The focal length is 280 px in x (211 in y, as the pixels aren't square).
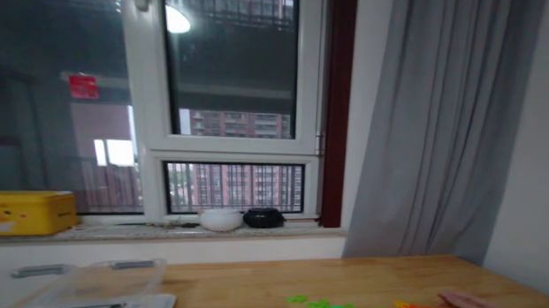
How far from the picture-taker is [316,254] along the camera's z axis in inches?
36.41

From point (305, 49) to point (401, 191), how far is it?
28.49 inches

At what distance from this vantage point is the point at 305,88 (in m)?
1.10

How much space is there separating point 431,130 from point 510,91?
0.977ft

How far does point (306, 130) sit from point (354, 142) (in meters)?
0.19

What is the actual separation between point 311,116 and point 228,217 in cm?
56.1

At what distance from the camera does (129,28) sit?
105.2 cm

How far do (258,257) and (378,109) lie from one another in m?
0.75

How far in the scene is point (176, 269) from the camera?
2.623ft

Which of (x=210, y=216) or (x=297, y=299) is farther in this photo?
(x=210, y=216)

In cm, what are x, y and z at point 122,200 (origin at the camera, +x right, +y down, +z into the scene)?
(-196.9, 82.2, 383.6)

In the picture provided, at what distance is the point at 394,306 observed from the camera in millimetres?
524

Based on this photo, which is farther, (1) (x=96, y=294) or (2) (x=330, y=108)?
(2) (x=330, y=108)

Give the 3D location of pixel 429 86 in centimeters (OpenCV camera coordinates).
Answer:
(47.0, -26.5, 91.6)

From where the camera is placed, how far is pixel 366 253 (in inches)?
37.07

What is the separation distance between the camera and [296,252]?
3.006 feet

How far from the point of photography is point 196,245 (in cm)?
82.9

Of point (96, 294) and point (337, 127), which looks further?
point (337, 127)

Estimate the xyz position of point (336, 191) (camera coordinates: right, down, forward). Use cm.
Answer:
(21.1, 16.4, 94.7)

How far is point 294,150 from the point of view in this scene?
108.7cm

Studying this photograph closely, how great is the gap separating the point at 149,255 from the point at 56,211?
368 mm
